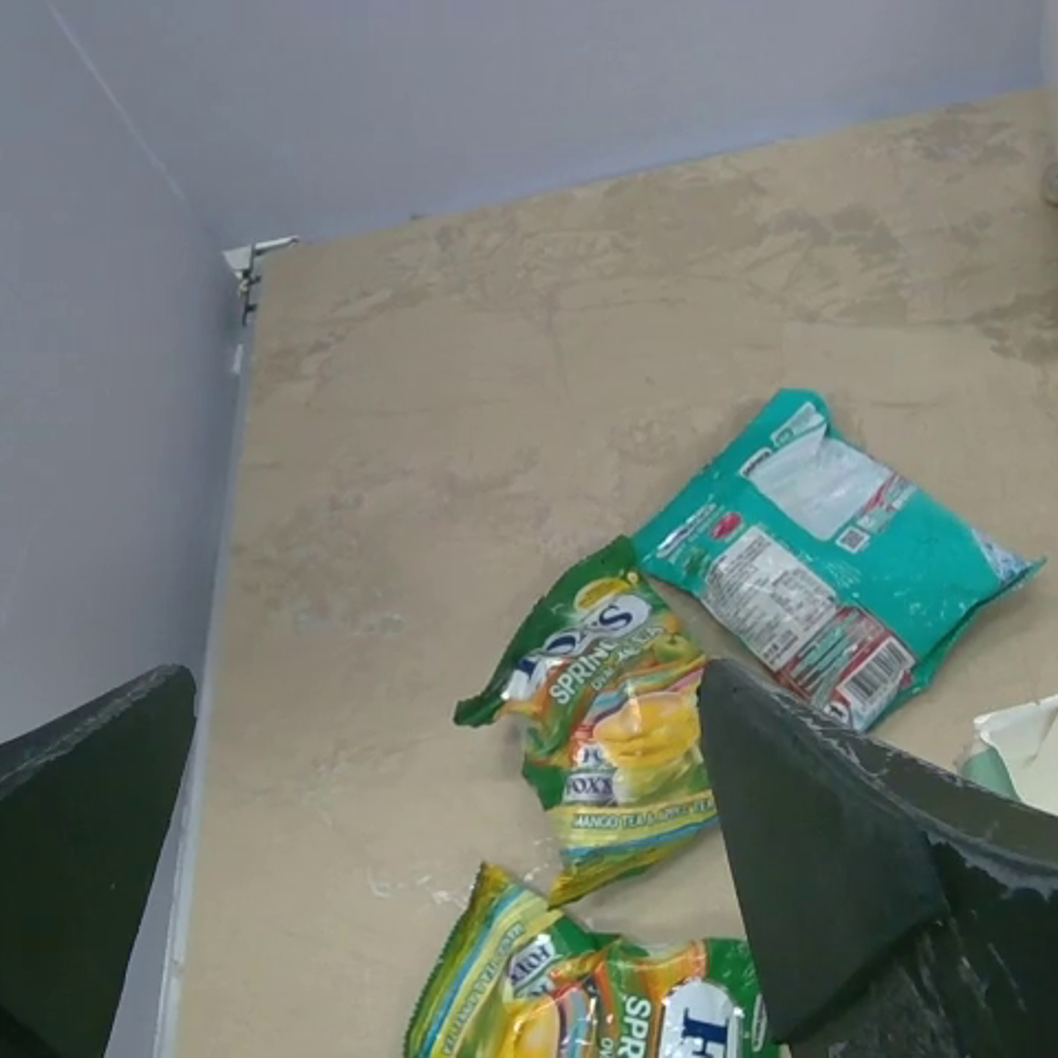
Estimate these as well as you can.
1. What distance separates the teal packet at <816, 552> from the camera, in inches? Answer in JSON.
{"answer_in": 16.7}
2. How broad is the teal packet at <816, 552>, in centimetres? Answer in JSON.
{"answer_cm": 14.8}
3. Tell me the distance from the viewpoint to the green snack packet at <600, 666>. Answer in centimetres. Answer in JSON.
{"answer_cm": 40.6}
